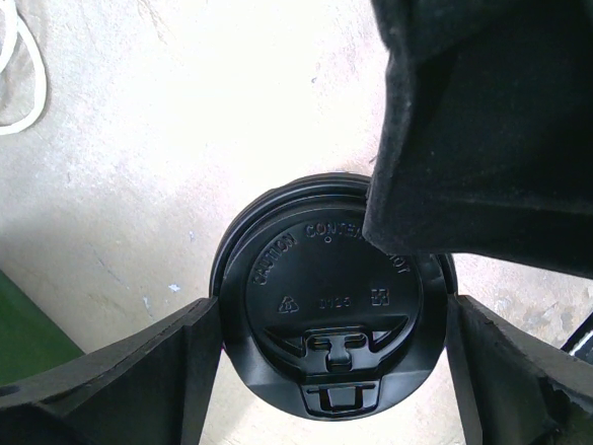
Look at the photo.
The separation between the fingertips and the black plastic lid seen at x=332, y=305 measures 0.2 centimetres.
